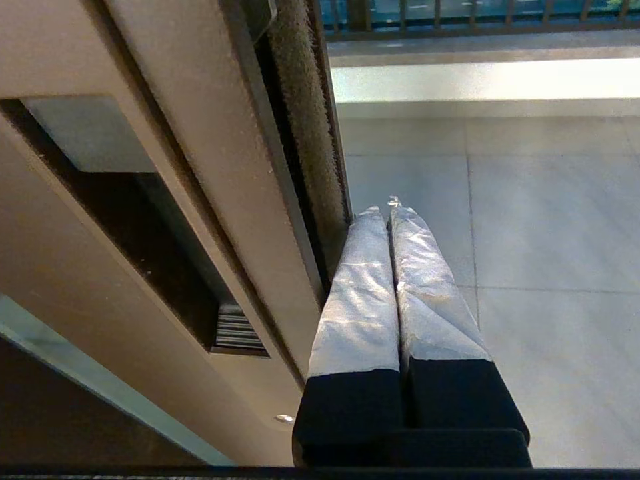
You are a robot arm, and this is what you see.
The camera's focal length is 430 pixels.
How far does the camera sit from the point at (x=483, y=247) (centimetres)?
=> 126.2 cm
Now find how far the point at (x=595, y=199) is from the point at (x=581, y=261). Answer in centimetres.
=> 25.0 cm
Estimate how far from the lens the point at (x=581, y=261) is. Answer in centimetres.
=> 118.5 cm
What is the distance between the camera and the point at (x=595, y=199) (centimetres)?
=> 129.6 cm
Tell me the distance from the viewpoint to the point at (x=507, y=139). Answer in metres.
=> 1.502 m
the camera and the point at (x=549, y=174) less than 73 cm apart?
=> no
